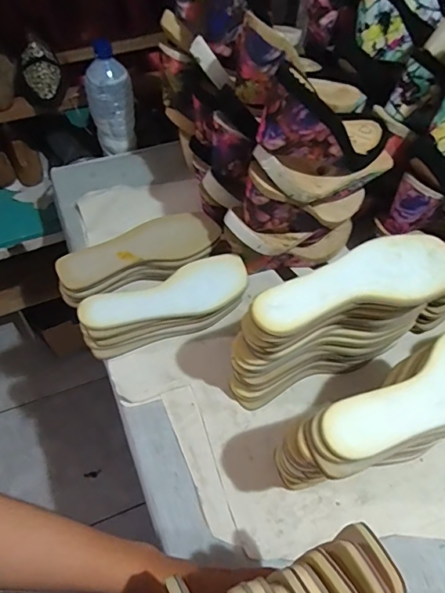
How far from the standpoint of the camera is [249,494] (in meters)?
0.536

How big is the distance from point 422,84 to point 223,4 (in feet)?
0.924

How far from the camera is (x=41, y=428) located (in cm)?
129.7

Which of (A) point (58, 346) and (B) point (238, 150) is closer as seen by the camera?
(B) point (238, 150)

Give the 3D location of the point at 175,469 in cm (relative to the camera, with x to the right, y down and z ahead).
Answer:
(-5.8, 21.2, 53.8)

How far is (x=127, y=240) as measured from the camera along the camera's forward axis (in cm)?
65.3

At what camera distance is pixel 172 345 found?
640 millimetres

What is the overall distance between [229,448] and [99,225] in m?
0.432

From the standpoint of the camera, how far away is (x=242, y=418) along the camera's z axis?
0.588 meters

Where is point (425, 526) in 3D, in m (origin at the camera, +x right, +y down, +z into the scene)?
(0.245, 0.277, 0.529)

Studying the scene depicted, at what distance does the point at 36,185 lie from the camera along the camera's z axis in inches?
38.91

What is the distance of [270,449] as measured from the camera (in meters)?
0.570

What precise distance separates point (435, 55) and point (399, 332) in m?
0.365

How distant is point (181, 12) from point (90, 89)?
29.1 centimetres

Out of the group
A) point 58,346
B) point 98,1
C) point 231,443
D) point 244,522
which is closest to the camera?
point 244,522

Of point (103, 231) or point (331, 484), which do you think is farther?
point (103, 231)

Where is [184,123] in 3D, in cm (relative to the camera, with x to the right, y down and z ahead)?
(-6.4, -29.3, 74.3)

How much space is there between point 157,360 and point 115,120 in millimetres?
504

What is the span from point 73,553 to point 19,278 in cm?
106.2

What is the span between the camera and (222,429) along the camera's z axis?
0.578 metres

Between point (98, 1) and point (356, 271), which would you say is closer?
point (356, 271)

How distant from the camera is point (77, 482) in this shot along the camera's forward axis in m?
1.222

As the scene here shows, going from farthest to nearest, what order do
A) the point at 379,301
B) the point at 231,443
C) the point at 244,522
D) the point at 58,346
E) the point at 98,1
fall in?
the point at 58,346 → the point at 98,1 → the point at 231,443 → the point at 244,522 → the point at 379,301
